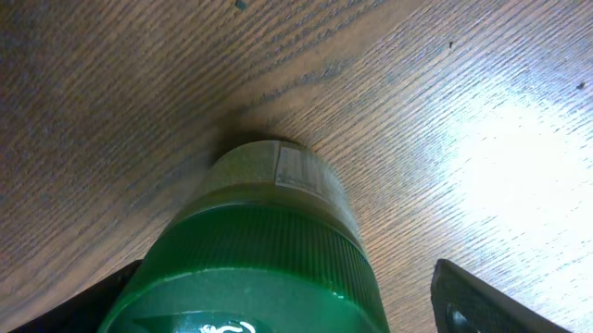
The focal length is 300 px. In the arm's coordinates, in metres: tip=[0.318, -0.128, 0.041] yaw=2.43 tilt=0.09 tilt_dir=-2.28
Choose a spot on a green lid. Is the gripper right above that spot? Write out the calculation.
Green lid: pixel (252, 268)
Going straight down, the gripper lands at: (294, 203)
Error right in the image ≈ -0.009 m
Error up in the image ≈ 0.025 m (measured in the arm's xy plane; from this camera angle, the point appears below the landing spot)
Image right, in the arm's axes = (cos(yaw), sin(yaw)) = (cos(2.43), sin(2.43)) = (-0.757, 0.653)
Image up, in the arm's axes = (-sin(yaw), cos(yaw)) = (-0.653, -0.757)
Move = error right * image right + error up * image up = -0.009 * (-0.757, 0.653) + 0.025 * (-0.653, -0.757) = (-0.010, -0.025) m
Goal = tip + move = (0.318, -0.128) + (-0.010, -0.025) = (0.308, -0.153) m
Distance to move = sqrt((-0.010)^2 + (-0.025)^2) = 0.027 m
Lined up (within 0.02 m)? 0.027 >= 0.02, so no
